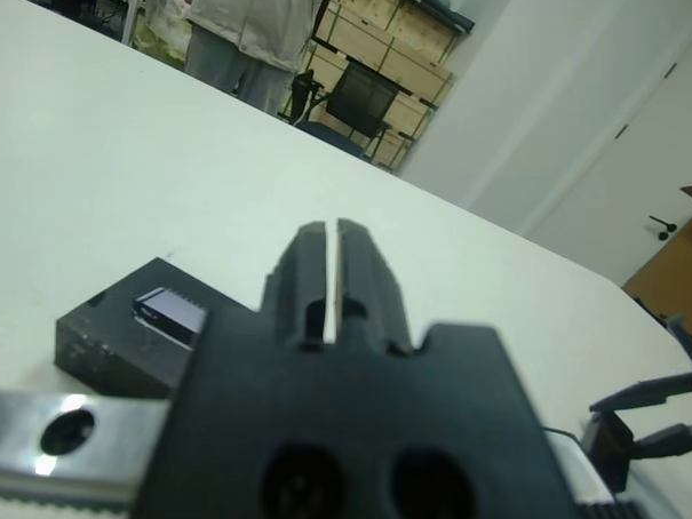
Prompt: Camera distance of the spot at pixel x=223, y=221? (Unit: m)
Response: around 0.25 m

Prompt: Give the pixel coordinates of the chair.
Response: x=359, y=100

